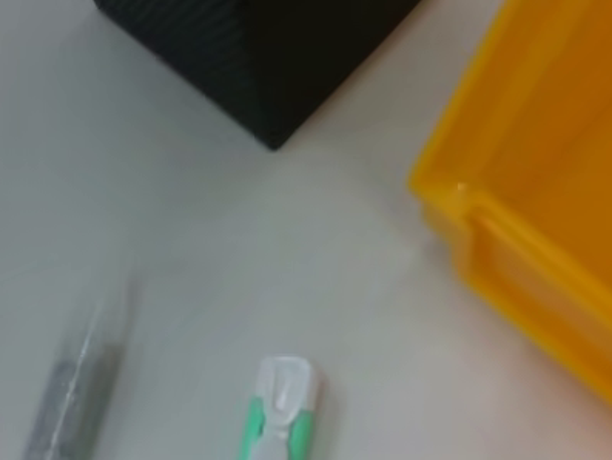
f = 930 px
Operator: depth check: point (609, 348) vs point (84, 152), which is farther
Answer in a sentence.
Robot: Point (84, 152) is further.
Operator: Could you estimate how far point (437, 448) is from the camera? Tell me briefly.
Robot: Maybe 23.0cm.
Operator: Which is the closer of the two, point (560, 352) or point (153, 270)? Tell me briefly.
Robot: Point (560, 352), it seems.
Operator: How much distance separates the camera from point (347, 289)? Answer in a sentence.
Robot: Point (347, 289) sits about 24.3cm away.
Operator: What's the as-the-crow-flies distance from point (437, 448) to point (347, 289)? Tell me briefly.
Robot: About 4.5cm, straight-line.
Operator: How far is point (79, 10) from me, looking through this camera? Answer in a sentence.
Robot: It's 27.5cm away.
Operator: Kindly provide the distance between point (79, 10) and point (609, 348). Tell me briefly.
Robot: 17.6cm or so.
